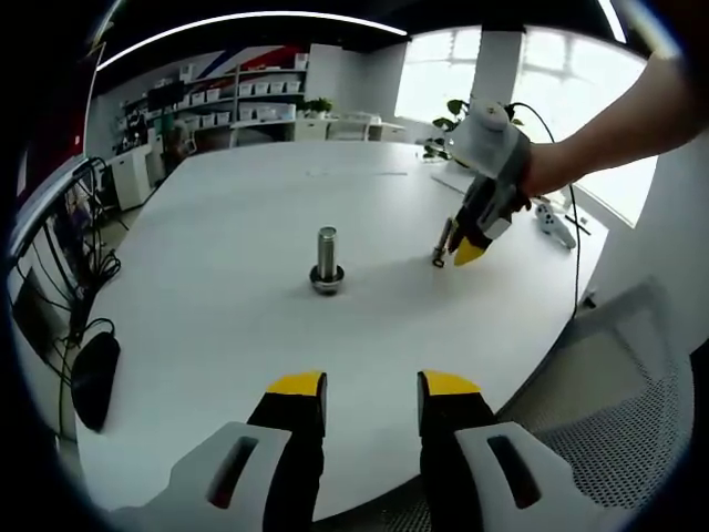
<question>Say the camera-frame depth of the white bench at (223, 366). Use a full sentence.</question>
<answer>Looking through the camera, the white bench at (223, 366) is about 16.3 centimetres away.</answer>
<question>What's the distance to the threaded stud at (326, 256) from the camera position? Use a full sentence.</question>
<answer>Judging by eye, the threaded stud at (326, 256) is 22.5 centimetres from the camera.</answer>
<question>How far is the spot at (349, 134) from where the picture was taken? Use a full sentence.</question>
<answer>From where the picture was taken, the spot at (349, 134) is about 298.8 centimetres away.</answer>
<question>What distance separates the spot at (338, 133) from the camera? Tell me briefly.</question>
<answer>The spot at (338, 133) sits 296.3 centimetres from the camera.</answer>
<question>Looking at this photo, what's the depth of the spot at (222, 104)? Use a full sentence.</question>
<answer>The photo places the spot at (222, 104) at a depth of 346.5 centimetres.</answer>
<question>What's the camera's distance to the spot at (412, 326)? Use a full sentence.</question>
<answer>The distance from the camera to the spot at (412, 326) is 22.9 centimetres.</answer>
